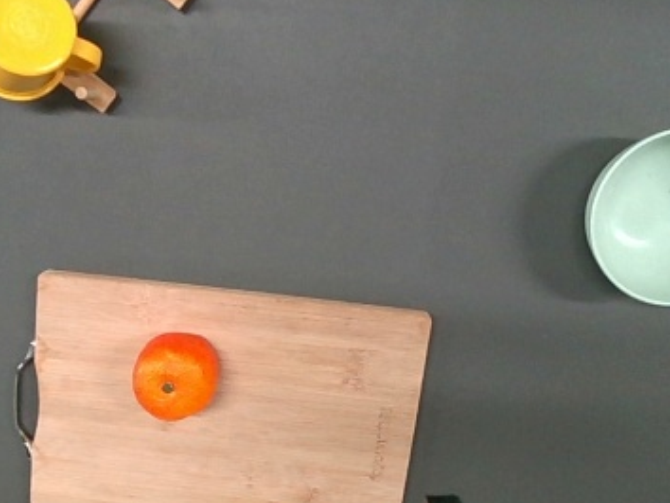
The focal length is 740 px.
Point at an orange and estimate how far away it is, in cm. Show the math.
Position in the image: (178, 377)
Opposite edges: (133, 377), (220, 377)
Span in pixels = 220 − 133 = 87 px
True span ≈ 6.9 cm
Depth = focal length × true span ÷ span in pixels = 740 × 6.9 ÷ 87 = 58.7 cm
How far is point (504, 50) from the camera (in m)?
0.571
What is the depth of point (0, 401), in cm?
65.3
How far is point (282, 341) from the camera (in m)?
0.617
